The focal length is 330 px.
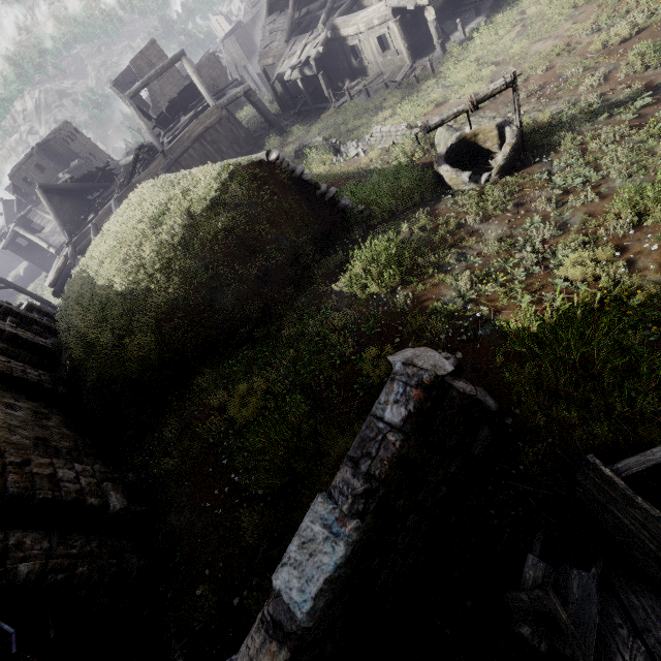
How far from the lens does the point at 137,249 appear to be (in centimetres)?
870

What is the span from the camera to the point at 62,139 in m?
40.8

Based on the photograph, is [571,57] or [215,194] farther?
[571,57]

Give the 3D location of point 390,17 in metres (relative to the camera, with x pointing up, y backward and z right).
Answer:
(16.18, -17.06, 3.12)

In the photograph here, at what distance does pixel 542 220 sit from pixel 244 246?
6.64 metres

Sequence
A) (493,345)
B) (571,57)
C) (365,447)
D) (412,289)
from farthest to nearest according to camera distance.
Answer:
(571,57), (412,289), (493,345), (365,447)

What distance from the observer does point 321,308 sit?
25.0 ft

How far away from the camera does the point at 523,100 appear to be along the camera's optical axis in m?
10.7

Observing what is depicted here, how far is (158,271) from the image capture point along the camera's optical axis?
309 inches

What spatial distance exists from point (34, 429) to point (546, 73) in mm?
17615

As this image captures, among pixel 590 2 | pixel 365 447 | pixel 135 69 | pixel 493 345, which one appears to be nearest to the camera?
pixel 365 447

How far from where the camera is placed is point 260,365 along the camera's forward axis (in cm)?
696

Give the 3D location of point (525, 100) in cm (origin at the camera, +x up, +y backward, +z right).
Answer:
(743, -1068, 629)

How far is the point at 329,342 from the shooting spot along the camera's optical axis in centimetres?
679

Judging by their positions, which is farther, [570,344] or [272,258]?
[272,258]

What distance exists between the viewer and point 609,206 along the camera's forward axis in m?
6.09

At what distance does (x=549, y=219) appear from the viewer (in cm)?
669

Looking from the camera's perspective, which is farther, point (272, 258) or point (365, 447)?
point (272, 258)

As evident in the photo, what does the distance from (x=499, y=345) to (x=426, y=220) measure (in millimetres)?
4226

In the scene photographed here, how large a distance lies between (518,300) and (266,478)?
5.00 metres

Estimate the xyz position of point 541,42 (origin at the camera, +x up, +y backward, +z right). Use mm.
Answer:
(10994, -12633, 8073)

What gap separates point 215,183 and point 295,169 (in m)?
2.10

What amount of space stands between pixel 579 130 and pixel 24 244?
6811cm
